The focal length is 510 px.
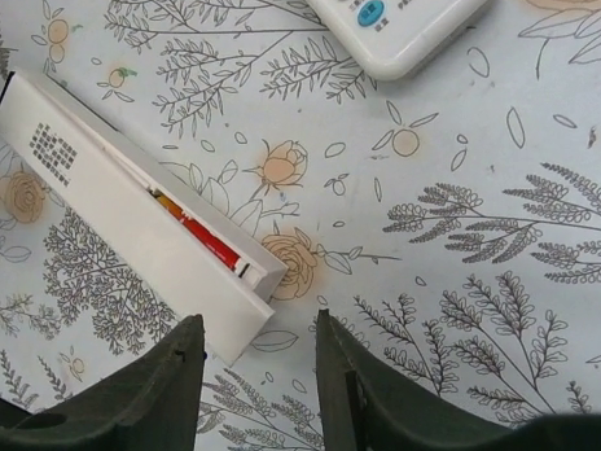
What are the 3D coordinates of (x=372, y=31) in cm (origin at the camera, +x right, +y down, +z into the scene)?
(2.2, -5.9, 16.2)

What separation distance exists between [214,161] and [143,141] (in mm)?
38

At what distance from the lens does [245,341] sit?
0.592 ft

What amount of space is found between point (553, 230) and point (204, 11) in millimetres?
154

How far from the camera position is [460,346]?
177 mm

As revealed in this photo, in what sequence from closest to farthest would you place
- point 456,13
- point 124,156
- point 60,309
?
point 456,13 < point 124,156 < point 60,309

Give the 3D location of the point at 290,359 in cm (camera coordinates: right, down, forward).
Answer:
(-0.4, 5.4, 20.1)

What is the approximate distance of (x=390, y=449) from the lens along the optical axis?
0.201ft

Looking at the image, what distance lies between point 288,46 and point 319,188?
55 millimetres

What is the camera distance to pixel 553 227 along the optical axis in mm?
166

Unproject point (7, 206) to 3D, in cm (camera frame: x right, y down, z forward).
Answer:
(-15.4, -1.0, 25.7)

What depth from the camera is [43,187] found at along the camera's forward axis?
0.807ft

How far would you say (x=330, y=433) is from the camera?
0.366 feet

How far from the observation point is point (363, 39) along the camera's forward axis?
0.163m

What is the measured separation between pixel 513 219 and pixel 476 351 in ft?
0.152

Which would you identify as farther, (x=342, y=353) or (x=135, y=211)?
(x=135, y=211)

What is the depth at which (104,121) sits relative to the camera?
0.754ft

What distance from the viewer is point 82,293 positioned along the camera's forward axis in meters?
0.240

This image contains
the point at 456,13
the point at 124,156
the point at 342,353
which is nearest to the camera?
the point at 342,353

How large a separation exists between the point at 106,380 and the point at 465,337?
0.415ft

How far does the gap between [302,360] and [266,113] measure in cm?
9.8

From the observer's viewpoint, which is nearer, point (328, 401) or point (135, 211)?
point (328, 401)

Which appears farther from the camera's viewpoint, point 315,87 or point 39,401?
point 39,401
